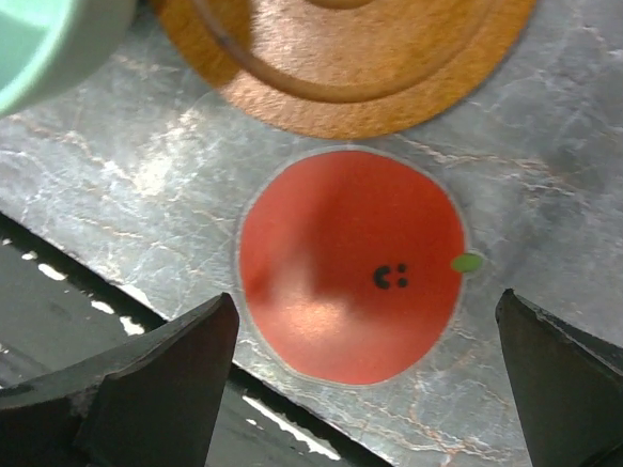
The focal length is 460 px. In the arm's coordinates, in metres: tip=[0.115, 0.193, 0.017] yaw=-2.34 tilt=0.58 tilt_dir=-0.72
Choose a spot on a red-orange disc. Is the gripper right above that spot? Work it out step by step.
Red-orange disc: at (353, 240)
Where the gripper would land: (368, 291)
Error right in the picture ≈ -0.005 m
Error up in the picture ≈ 0.018 m
Picture right, in the arm's axes = (cos(yaw), sin(yaw)) = (cos(-2.34), sin(-2.34)) = (-0.696, -0.718)
Picture up, in the arm's axes = (-sin(yaw), cos(yaw)) = (0.718, -0.696)
Move = error right × picture right + error up × picture up = -0.005 × (-0.696, -0.718) + 0.018 × (0.718, -0.696) = (0.016, -0.009) m
New position = tip + move = (0.115, 0.193) + (0.016, -0.009) = (0.131, 0.184) m
Distance to move = √(0.016² + (-0.009)²) = 0.018 m
Lined up (within 0.02 m)? 0.018 < 0.02, so yes
